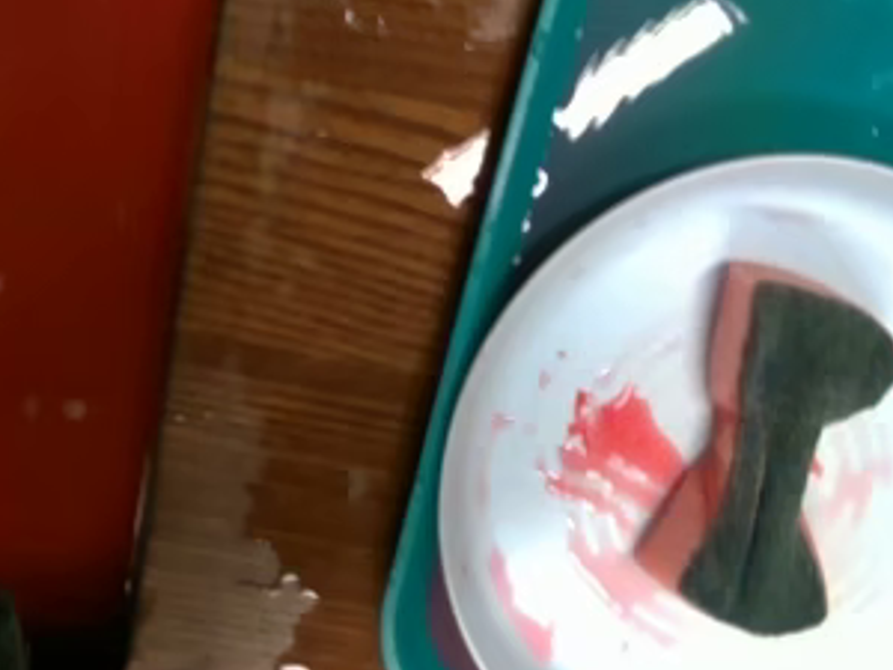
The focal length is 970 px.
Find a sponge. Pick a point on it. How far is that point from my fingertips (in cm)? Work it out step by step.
Where the fingertips would meet: pixel (484, 637), depth ≈ 9.5 cm
Sponge: pixel (805, 355), depth ≈ 25.9 cm
Ahead = object depth - fingertip depth = 25.9 - 9.5 = 16.4 cm
Right of the fingertips ≈ 8.4 cm
Down from the fingertips ≈ -1.7 cm
Distance = sqrt(ahead^2 + right^2 + down^2) = sqrt(16.4^2 + 8.4^2 + (-1.7)^2) = 18.5 cm
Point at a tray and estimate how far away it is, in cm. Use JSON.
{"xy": [793, 10], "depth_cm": 26.4}
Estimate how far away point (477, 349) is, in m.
0.26
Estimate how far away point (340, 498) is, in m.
0.27
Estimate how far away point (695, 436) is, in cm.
27.6
